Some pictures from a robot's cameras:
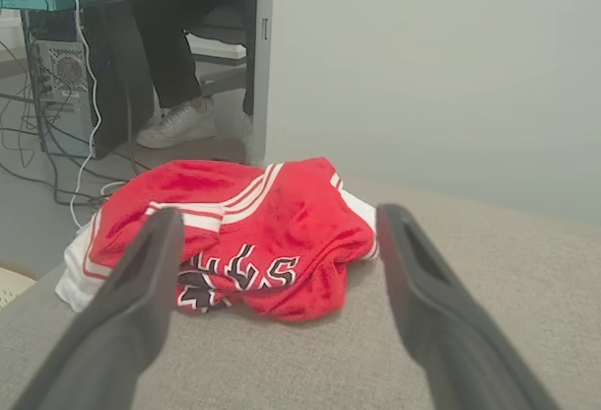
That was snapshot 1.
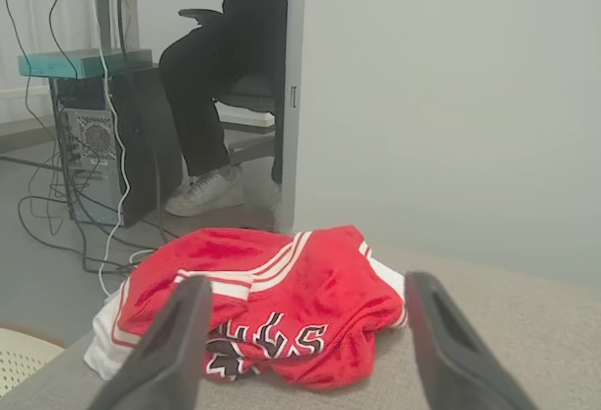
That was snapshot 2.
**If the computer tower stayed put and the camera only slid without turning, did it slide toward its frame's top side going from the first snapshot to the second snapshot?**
yes

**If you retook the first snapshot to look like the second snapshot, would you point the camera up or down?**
up

